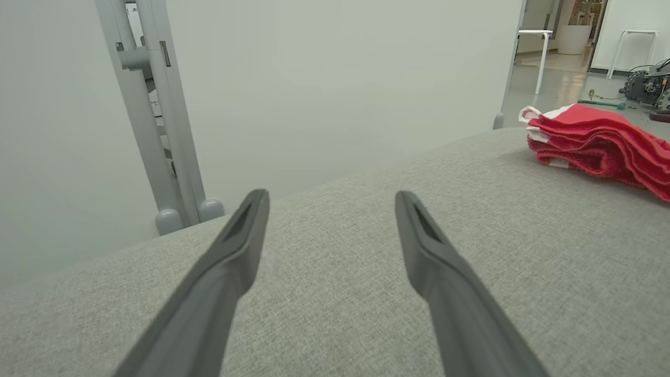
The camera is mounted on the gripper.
farther target (the garment @ column 618, row 152, the grey post @ column 147, row 96)	the grey post
point-to-point distance the grey post @ column 147, row 96–the garment @ column 618, row 152	562mm
nearest to cam (the spot at column 354, row 362|the spot at column 311, row 90)	the spot at column 354, row 362
the spot at column 130, row 223 depth value	494mm
the spot at column 410, row 376 range from camera	136mm
which nearer the spot at column 470, row 0 vs the spot at column 12, row 106	the spot at column 12, row 106
3D dist the spot at column 130, row 223 to the spot at column 410, row 376	512mm
